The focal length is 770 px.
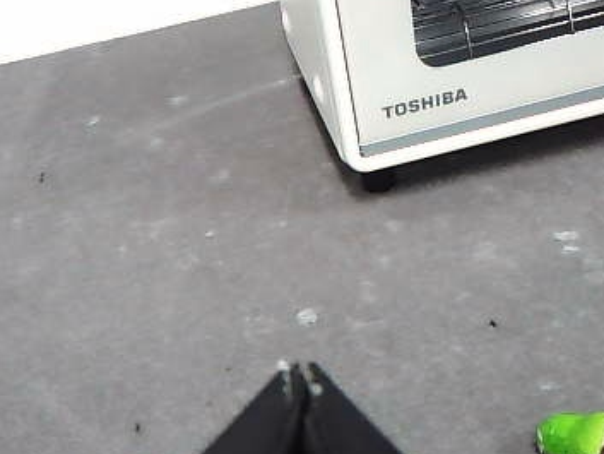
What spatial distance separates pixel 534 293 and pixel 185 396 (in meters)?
0.151

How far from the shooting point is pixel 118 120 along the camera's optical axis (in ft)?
1.862

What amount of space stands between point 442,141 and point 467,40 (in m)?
0.050

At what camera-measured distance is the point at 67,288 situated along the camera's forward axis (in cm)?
39.5

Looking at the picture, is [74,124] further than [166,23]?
No

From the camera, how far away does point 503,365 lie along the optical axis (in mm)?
296

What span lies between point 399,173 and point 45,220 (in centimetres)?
21.1

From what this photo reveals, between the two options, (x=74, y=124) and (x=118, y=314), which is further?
(x=74, y=124)

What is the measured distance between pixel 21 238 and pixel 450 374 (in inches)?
10.61

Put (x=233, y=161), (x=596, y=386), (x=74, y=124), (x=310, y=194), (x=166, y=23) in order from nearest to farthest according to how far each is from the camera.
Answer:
(x=596, y=386) → (x=310, y=194) → (x=233, y=161) → (x=74, y=124) → (x=166, y=23)

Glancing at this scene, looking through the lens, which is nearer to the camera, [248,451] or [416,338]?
[248,451]

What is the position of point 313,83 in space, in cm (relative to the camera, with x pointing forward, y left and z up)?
(44.6, -0.7, 8.3)

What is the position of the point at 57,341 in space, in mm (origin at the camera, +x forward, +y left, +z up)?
(361, 114, -53)

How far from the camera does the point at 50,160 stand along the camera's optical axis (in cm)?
53.4

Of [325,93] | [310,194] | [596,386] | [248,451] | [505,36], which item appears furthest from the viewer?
[310,194]

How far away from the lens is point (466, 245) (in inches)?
14.30

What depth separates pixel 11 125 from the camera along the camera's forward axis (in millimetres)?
600

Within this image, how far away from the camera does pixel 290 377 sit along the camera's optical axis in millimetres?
121

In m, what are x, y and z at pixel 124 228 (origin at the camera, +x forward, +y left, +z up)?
(0.435, 0.100, -0.001)

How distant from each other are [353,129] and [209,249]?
9.7 centimetres

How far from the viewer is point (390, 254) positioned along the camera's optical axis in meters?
0.368

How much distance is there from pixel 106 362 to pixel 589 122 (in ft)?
0.946

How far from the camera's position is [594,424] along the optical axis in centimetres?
23.7
